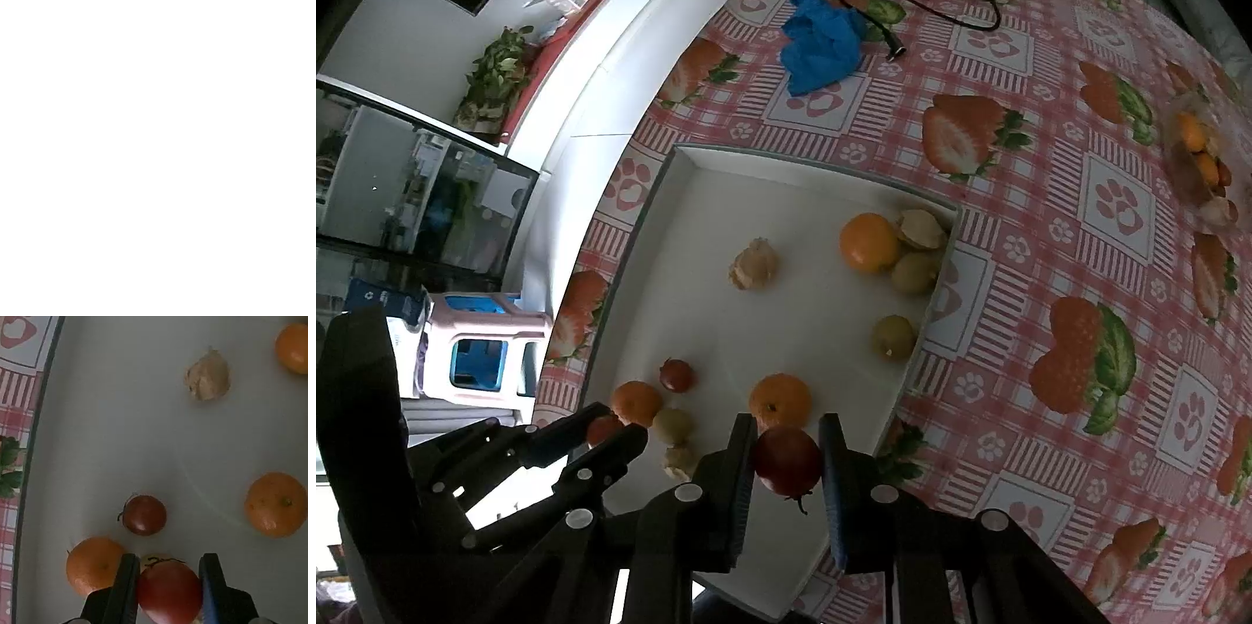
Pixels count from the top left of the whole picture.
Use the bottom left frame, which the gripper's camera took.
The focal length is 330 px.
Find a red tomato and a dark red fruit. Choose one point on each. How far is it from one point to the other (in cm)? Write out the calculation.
Red tomato: at (169, 595), depth ≈ 10.7 cm
Dark red fruit: at (144, 514), depth ≈ 18.0 cm
Difference in the image plane ≈ 2.4 cm
Depth difference = 18.0 - 10.7 = 7.3 cm
Distance = sqrt(difference in the image plane^2 + depth difference^2) = sqrt(2.4^2 + 7.3^2) = 7.7 cm
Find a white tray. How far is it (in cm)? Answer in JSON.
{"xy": [64, 374], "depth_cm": 19.8}
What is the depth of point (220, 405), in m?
0.208
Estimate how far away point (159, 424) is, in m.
0.205
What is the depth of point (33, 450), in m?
0.173
